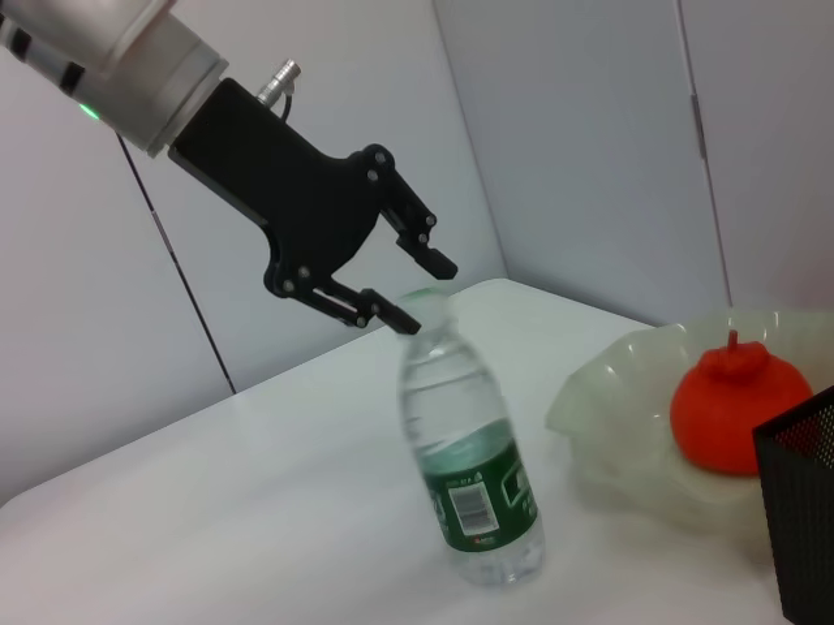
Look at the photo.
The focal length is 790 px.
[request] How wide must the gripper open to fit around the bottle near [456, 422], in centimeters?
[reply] 5.7cm
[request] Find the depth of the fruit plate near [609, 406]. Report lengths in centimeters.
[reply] 55.6cm
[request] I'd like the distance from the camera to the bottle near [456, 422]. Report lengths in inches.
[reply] 17.1in
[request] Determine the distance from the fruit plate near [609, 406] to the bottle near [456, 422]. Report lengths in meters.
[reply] 0.165m
